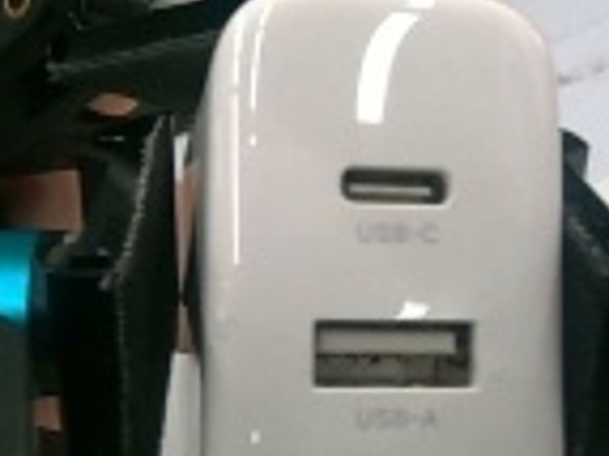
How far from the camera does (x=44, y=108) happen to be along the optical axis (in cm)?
12.1

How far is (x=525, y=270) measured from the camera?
7.1cm

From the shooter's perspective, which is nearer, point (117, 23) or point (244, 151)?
point (244, 151)

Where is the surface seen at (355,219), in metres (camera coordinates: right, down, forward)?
(0.004, -0.001, 0.072)

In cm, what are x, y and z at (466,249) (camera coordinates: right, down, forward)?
(1.3, 0.2, 7.4)

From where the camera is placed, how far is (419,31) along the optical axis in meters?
0.073

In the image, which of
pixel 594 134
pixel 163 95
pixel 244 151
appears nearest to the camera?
pixel 244 151

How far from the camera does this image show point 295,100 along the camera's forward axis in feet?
0.234

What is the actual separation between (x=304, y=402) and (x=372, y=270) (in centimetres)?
1.1

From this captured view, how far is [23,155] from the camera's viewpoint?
13.3 centimetres

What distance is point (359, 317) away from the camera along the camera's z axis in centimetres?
7.2

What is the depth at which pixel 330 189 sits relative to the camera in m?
0.071

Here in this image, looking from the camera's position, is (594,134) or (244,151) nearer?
(244,151)

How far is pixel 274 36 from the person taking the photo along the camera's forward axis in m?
0.072

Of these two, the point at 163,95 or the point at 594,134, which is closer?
the point at 163,95

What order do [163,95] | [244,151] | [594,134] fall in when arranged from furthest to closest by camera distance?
[594,134], [163,95], [244,151]

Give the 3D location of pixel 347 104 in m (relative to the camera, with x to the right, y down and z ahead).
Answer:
(0.003, -0.009, 0.072)

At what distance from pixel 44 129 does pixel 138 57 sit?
0.031m

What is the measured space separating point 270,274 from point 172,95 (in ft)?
0.126

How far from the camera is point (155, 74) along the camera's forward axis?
0.101 metres
